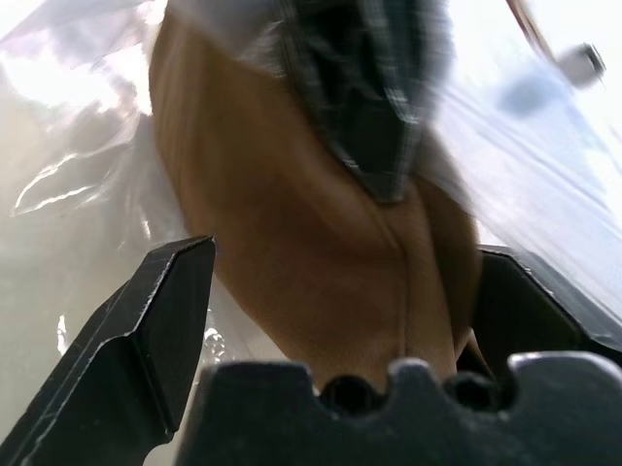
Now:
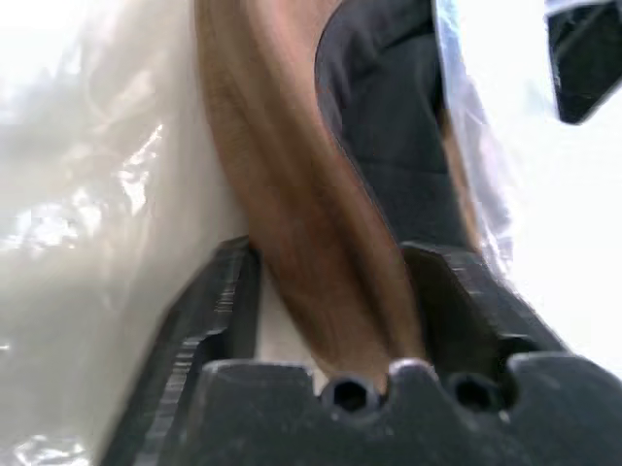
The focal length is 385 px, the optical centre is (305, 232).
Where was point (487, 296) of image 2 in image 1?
on the gripper
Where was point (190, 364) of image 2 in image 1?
on the gripper
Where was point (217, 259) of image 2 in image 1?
on the gripper
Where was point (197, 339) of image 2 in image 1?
on the gripper
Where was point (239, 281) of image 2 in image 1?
on the gripper
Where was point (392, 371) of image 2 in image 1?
on the gripper
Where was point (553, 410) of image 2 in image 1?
on the gripper
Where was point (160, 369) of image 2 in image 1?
on the gripper
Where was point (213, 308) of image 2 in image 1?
on the gripper
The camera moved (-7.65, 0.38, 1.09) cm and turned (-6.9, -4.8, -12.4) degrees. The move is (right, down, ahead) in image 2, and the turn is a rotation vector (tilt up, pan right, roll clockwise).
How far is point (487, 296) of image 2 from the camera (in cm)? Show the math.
Match in image 1: it moves with the camera, so can't triangulate
Estimated depth: about 6.9 cm
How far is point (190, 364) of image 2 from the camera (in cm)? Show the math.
Match in image 1: it moves with the camera, so can't triangulate
Estimated depth: about 5.9 cm
